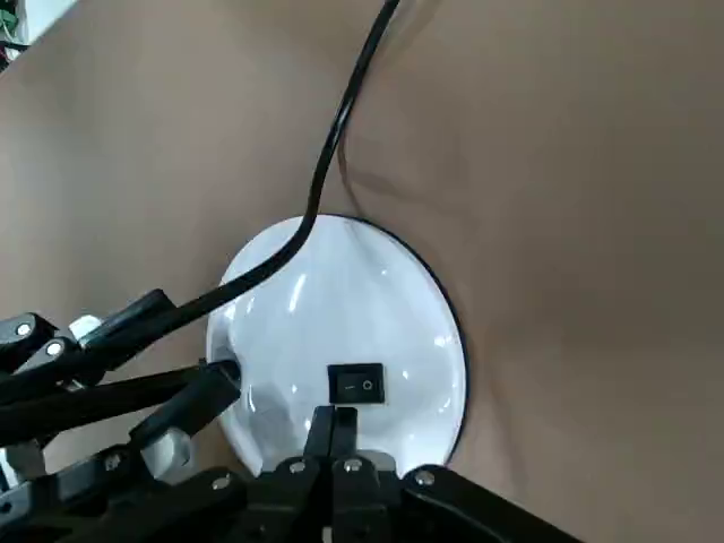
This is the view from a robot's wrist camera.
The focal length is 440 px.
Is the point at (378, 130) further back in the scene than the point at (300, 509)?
Yes.
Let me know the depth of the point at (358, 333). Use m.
0.185 metres.
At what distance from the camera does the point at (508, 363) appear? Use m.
0.163 metres.
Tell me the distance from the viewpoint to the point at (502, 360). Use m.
0.165 metres.
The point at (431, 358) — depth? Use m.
0.170 metres.
